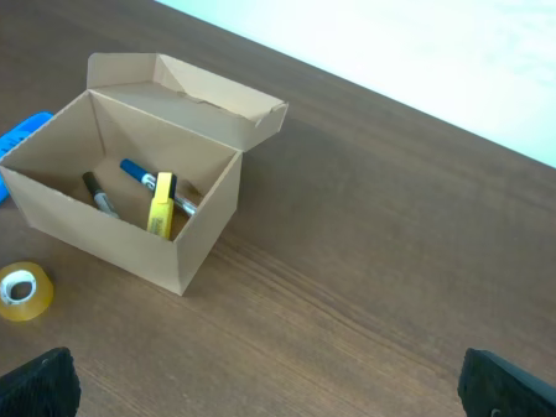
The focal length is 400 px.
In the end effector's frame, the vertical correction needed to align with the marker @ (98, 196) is 10 centimeters down.
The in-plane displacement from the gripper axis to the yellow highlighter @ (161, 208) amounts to 13 centimeters to the left and 10 centimeters down.
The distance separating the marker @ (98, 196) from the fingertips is 43 centimeters.
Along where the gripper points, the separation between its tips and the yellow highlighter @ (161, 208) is 34 centimeters.
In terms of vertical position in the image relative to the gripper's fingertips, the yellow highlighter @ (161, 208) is further up.
